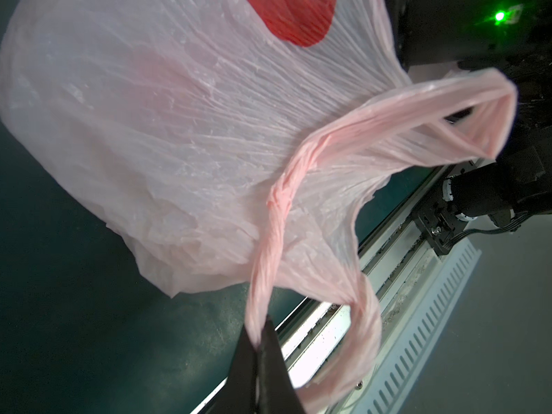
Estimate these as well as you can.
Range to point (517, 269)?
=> Approx. 414 mm.
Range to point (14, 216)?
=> Approx. 160 mm.
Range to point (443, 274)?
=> Approx. 339 mm.
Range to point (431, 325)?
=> Approx. 305 mm.
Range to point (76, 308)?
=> Approx. 164 mm.
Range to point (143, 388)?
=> Approx. 169 mm.
